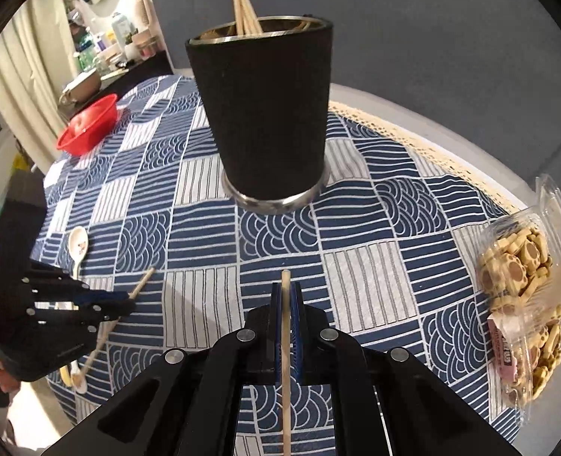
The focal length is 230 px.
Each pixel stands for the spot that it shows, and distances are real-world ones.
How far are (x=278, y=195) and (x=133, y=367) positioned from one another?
0.22 m

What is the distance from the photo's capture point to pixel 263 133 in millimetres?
153

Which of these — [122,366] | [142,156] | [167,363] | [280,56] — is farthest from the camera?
[142,156]

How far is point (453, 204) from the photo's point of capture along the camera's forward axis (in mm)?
212

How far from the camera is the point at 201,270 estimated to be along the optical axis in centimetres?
20.0

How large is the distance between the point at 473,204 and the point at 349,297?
0.20 m

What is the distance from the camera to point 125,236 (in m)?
0.23

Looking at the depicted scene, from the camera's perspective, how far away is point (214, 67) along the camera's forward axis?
11.2cm

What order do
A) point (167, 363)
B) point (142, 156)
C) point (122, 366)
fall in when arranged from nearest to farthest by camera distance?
point (167, 363) → point (122, 366) → point (142, 156)

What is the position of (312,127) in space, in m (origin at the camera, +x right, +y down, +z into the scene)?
(0.025, -0.077, 0.163)

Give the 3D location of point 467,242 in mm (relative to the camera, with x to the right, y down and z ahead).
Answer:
(202, 15, 188)

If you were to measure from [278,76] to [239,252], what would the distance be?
0.15 m

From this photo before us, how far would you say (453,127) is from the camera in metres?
0.27

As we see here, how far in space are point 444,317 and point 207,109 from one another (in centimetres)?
26.5

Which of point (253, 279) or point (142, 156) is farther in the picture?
point (142, 156)

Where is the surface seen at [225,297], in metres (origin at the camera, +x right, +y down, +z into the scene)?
(-0.047, 0.059, 0.186)

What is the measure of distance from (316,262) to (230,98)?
0.479 feet

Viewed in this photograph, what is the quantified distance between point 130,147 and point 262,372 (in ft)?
1.32

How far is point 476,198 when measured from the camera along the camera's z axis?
0.699 ft

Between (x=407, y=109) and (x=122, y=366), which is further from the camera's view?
(x=407, y=109)

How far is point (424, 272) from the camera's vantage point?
180 mm

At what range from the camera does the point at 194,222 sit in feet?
0.74

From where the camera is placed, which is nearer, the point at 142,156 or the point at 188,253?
the point at 188,253
